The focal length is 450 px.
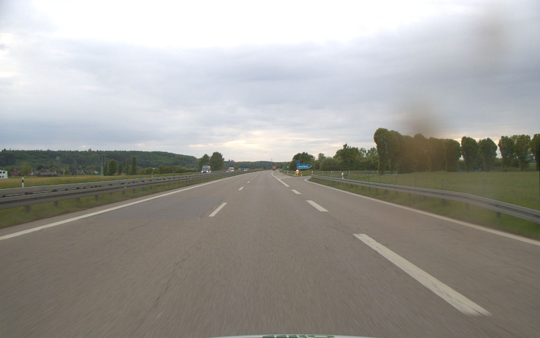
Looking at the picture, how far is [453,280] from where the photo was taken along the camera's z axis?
6.34m

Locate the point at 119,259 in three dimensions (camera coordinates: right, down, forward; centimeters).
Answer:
(-261, 149, 767)

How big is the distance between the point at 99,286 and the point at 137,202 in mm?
15478

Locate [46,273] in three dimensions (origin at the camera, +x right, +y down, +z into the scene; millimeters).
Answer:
(-3353, 1492, 6671)

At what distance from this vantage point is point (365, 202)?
2179cm

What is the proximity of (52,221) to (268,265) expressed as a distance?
28.3ft

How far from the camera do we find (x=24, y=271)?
22.3 feet

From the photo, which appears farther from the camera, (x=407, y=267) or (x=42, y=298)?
(x=407, y=267)

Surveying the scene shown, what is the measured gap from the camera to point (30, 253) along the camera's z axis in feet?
27.0

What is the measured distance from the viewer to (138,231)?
36.2 feet

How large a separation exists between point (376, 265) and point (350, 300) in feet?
6.82

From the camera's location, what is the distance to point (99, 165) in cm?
6940

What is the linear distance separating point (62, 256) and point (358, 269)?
510 cm

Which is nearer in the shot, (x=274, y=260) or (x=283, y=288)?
(x=283, y=288)

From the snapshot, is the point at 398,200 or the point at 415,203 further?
the point at 398,200

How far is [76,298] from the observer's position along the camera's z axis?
529 centimetres

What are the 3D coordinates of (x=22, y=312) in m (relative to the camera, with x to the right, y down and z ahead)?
(-2.69, 1.49, 4.85)

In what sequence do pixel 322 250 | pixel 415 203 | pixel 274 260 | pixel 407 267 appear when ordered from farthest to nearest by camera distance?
pixel 415 203
pixel 322 250
pixel 274 260
pixel 407 267

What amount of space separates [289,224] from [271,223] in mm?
544

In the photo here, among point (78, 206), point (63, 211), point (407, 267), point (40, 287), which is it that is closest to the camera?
point (40, 287)

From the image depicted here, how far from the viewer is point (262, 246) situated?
8.98m

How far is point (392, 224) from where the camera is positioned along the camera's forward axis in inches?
503

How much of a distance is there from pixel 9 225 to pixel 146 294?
26.4ft
